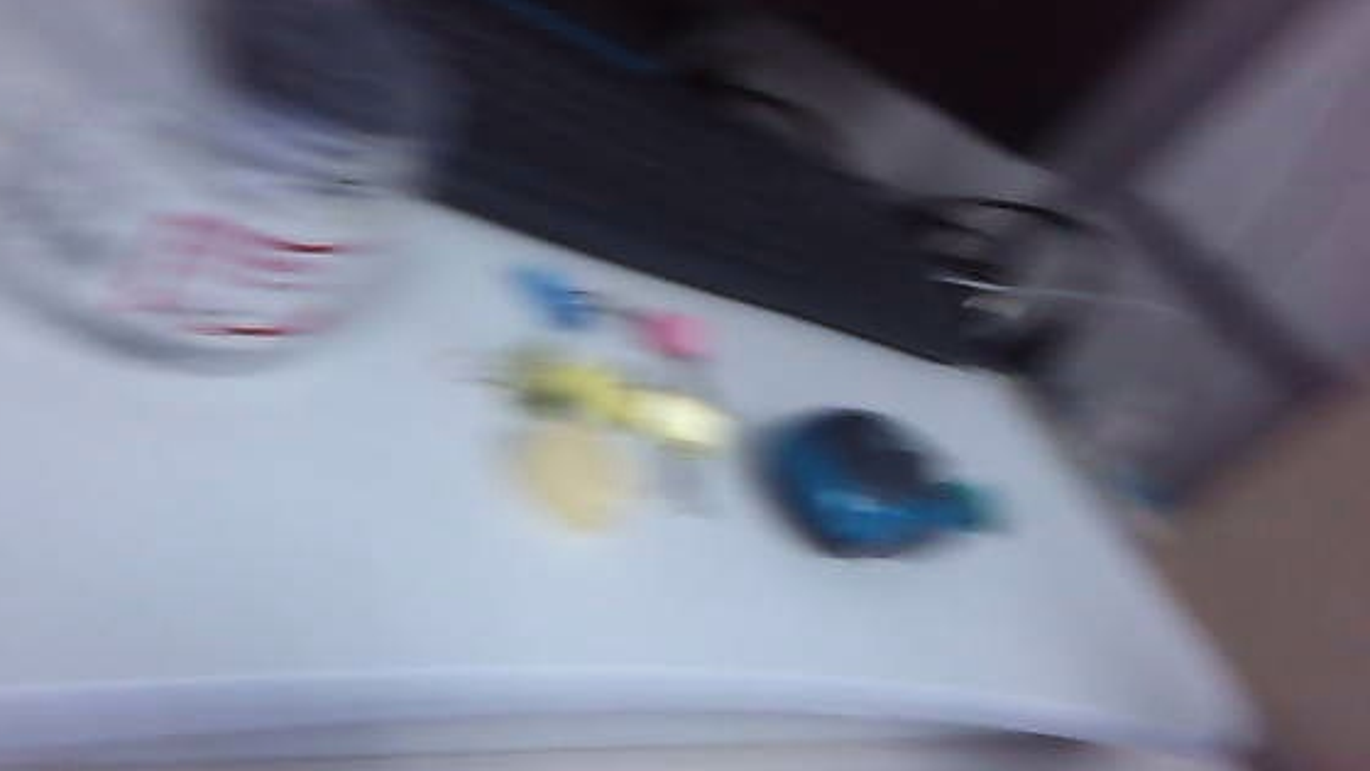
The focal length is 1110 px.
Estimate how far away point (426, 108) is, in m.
0.38
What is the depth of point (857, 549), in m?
0.37
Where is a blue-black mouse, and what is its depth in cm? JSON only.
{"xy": [845, 473], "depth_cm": 36.8}
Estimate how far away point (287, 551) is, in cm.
23.7
